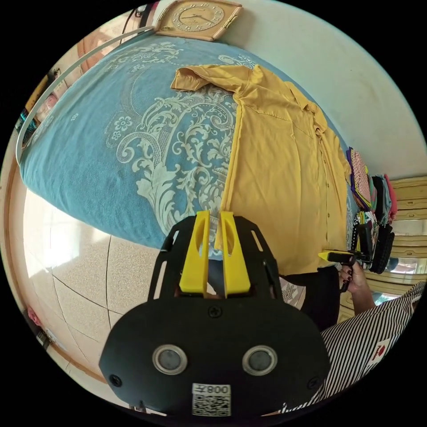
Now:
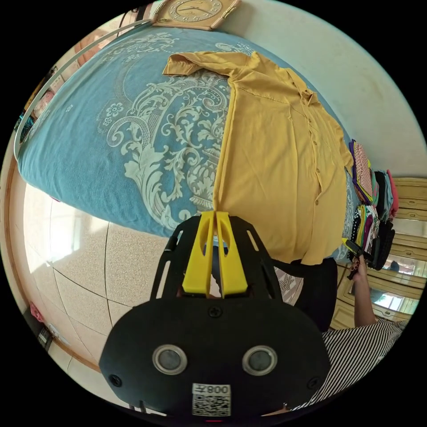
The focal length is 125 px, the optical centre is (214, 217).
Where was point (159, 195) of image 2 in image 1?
[173, 214]
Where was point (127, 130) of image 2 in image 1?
[137, 147]
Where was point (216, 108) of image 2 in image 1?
[223, 126]
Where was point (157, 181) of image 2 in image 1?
[170, 200]
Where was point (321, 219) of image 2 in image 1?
[322, 230]
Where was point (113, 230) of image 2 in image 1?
[115, 241]
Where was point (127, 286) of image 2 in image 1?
[129, 297]
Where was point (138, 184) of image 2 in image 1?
[151, 202]
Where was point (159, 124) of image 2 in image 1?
[169, 142]
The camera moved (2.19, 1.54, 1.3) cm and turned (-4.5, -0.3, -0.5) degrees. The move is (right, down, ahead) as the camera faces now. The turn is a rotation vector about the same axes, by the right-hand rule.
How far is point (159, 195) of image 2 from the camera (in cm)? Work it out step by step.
In image 1: (173, 214)
Lens distortion: small
Corrected for the turn = (173, 214) rotated by (4.5, 0.3, 0.5) degrees = (174, 204)
Parallax in x = 174 - 159 = 15 px
Pixels from centre = 174 - 214 = -40 px
Depth = (focal length × move right - pixels from centre × move ahead) / parallax = (125 × 2.19 - (-40) × 1.3) / 15 = (273.75 - (-52)) / 15 = 325.75 / 15 = 21.7 cm
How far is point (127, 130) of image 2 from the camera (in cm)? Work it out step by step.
In image 1: (137, 147)
Lens distortion: too large to triangulate
Estimated depth ≈ 17.8 cm
